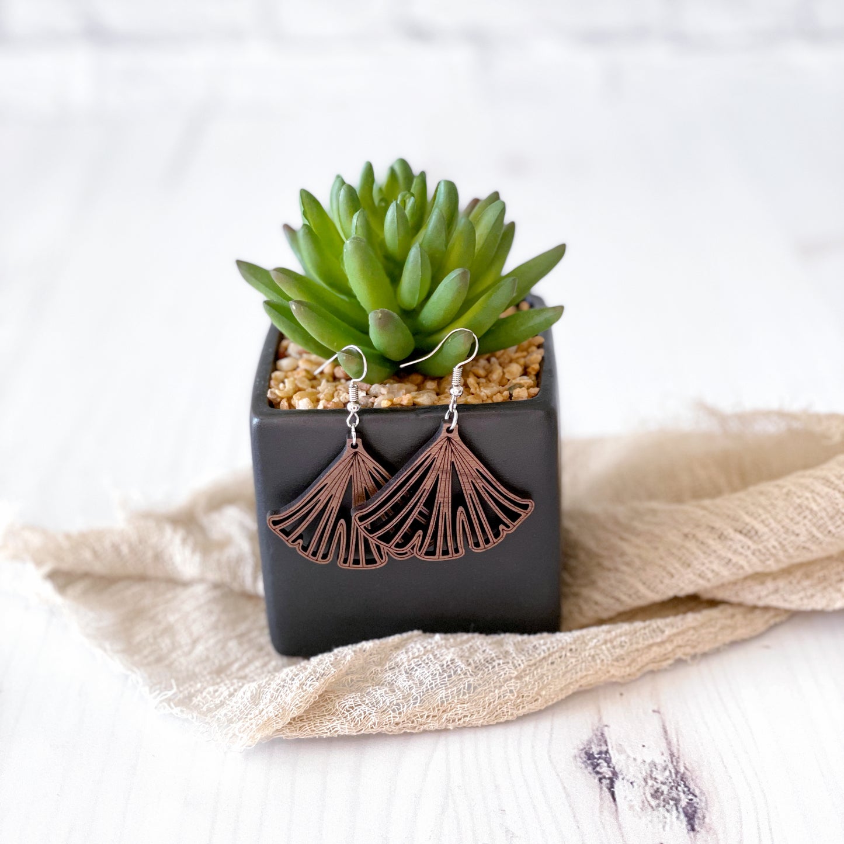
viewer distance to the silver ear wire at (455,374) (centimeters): 37
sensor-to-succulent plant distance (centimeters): 38
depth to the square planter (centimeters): 39
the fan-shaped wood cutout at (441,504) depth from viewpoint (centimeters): 38
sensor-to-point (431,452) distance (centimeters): 37
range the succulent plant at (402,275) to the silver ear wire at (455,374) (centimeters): 3
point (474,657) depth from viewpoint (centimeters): 39
